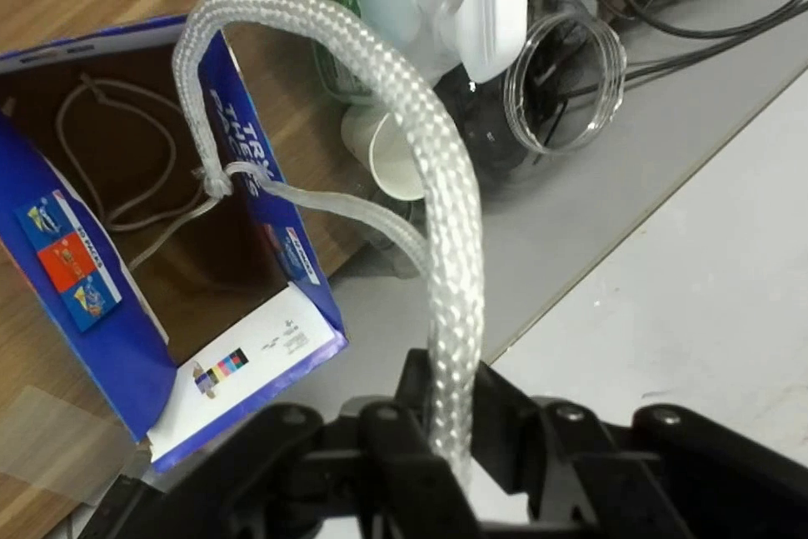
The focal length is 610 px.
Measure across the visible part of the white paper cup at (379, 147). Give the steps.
True size: about 10.9 cm
Edge pixels: (353, 106), (412, 200)
Apparent size = sqrt((412 - 353)^2 + (200 - 106)^2) = 111 px
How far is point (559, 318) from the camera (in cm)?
49.6
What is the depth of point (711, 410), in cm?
37.5
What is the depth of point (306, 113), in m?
0.607
